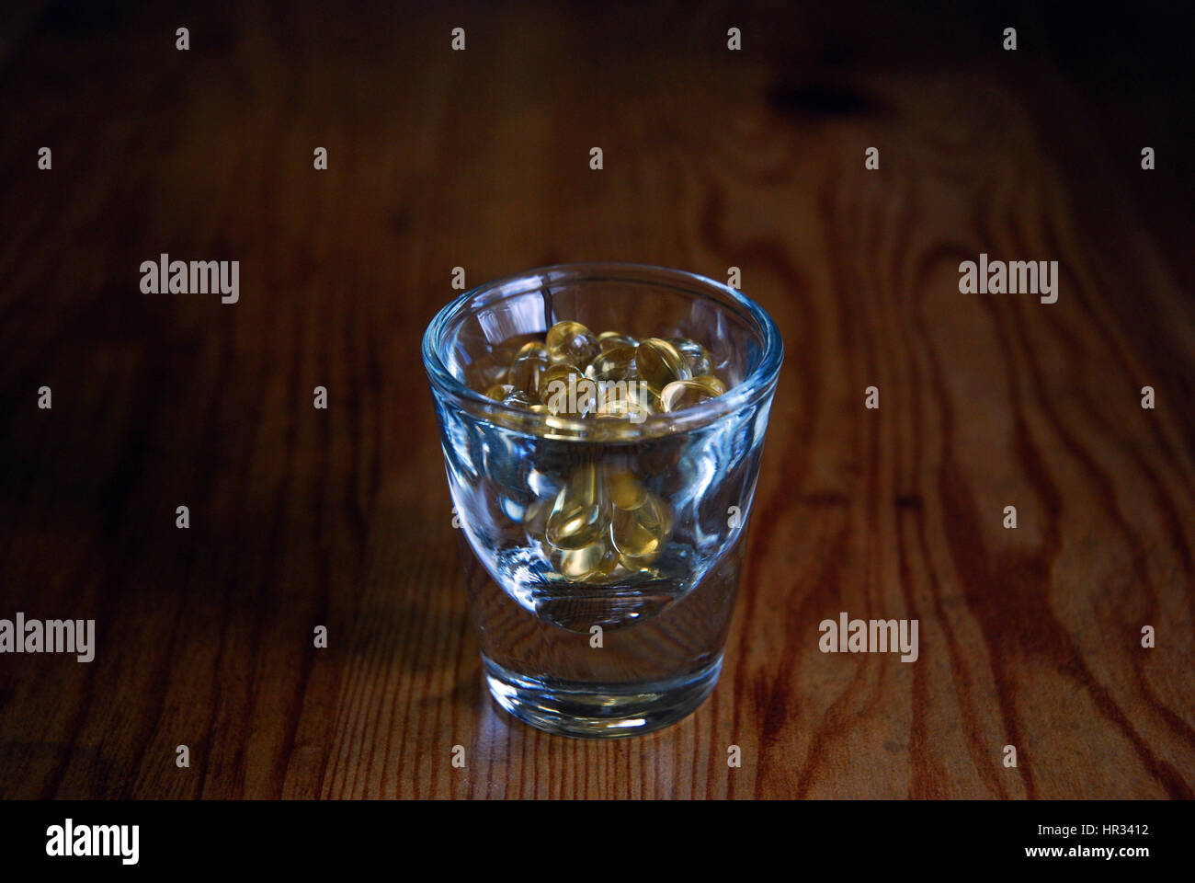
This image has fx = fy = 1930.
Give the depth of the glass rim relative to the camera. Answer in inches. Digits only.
10.0
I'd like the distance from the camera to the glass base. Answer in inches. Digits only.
11.0
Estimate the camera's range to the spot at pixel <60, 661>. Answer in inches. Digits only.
11.6
